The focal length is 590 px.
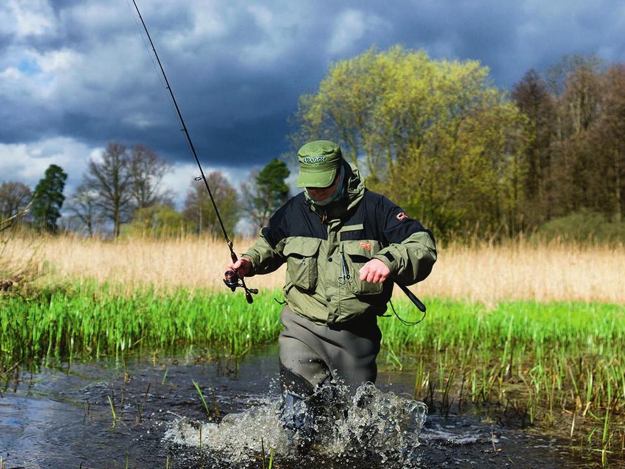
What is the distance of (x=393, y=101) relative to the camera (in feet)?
99.6

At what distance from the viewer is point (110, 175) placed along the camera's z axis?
44584 millimetres

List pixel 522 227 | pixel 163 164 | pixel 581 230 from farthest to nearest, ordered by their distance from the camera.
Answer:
pixel 163 164 > pixel 522 227 > pixel 581 230

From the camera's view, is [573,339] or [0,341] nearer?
[0,341]

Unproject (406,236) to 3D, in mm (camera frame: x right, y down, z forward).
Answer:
(542, 11, 3417)

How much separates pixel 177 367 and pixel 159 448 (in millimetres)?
2446

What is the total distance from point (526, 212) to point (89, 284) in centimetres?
3158

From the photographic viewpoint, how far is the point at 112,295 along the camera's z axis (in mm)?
8693

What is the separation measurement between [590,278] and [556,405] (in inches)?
380

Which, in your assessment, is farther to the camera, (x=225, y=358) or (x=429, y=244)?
(x=225, y=358)

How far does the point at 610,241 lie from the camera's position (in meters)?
26.1

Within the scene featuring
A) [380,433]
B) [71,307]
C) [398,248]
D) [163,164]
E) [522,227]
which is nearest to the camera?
[398,248]

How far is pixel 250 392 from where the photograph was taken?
17.3 ft

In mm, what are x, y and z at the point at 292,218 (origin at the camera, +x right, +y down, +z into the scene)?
(-126, -99, 3733)

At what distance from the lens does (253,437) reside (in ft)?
12.5

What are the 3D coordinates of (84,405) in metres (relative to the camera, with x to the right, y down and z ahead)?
(-1.76, 1.32, 4.54)

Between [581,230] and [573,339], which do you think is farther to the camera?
[581,230]

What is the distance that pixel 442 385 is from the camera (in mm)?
5687

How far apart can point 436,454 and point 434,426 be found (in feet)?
2.04

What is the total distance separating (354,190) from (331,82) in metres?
31.8

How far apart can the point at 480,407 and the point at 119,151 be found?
1720 inches

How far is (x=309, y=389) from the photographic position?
3527 mm

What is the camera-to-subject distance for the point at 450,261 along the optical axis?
47.6 ft
